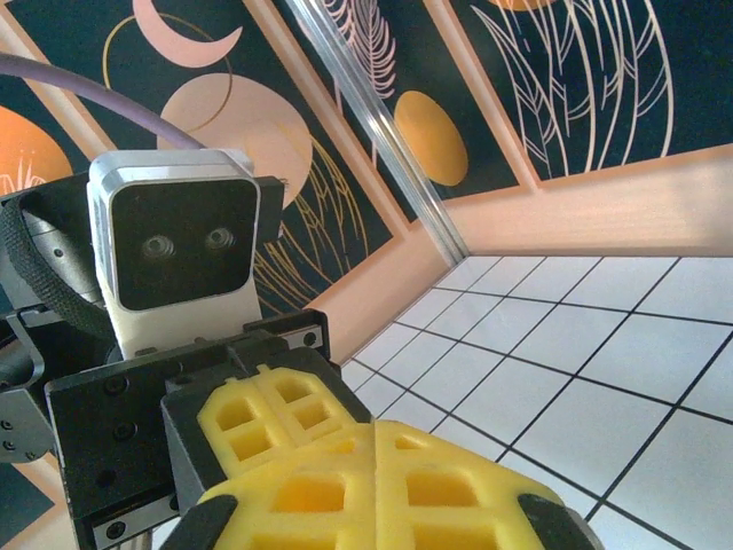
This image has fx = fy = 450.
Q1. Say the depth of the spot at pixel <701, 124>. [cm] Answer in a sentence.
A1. The spot at pixel <701, 124> has a depth from the camera of 42.9 cm.

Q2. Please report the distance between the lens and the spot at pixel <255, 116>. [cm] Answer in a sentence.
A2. In camera coordinates, the spot at pixel <255, 116> has a depth of 76.8 cm.

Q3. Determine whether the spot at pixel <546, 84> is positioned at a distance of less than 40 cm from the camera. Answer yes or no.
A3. No.

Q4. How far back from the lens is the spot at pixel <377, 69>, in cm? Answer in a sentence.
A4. The distance from the camera to the spot at pixel <377, 69> is 76.9 cm.

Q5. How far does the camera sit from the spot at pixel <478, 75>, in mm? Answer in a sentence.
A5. The depth of the spot at pixel <478, 75> is 606 mm.

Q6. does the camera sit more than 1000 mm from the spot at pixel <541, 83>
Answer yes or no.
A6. No.

